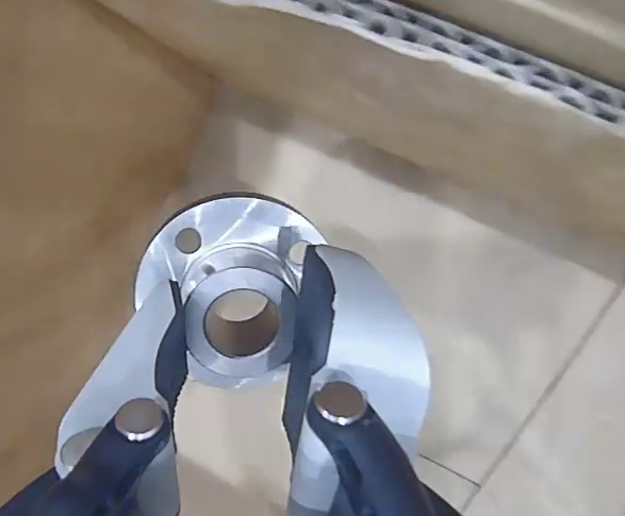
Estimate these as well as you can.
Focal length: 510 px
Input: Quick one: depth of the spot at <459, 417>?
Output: 21.3 cm
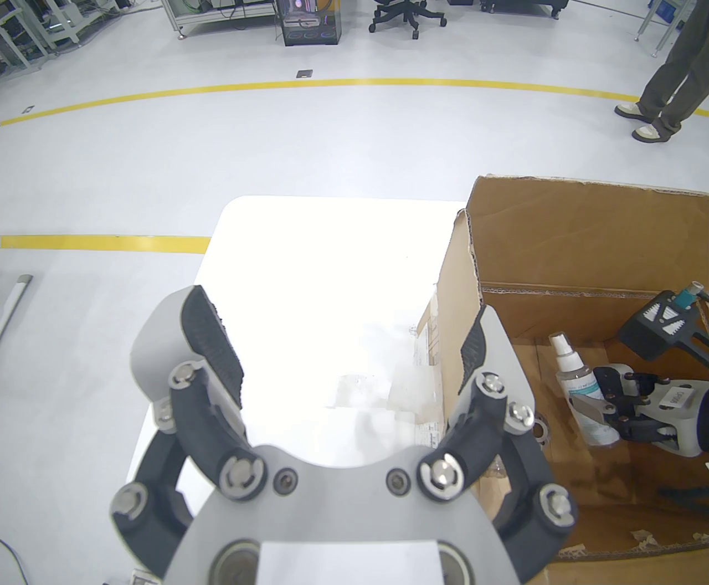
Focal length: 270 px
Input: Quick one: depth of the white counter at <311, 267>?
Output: 49.2 cm
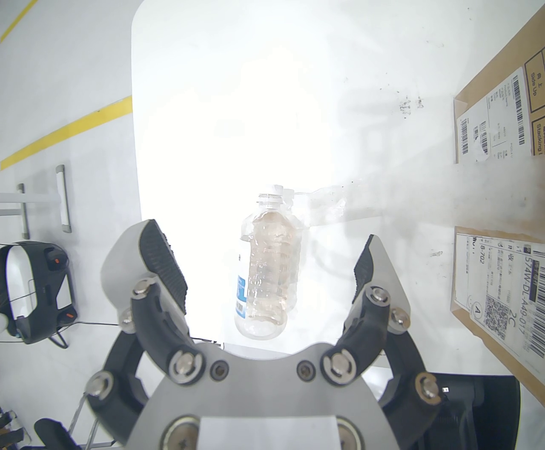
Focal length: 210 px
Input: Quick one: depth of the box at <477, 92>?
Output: 15.4 cm
